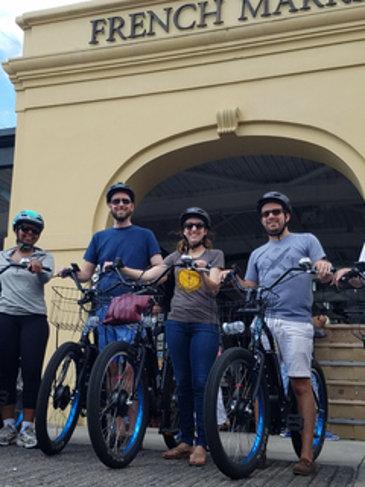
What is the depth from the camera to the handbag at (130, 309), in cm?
378.5
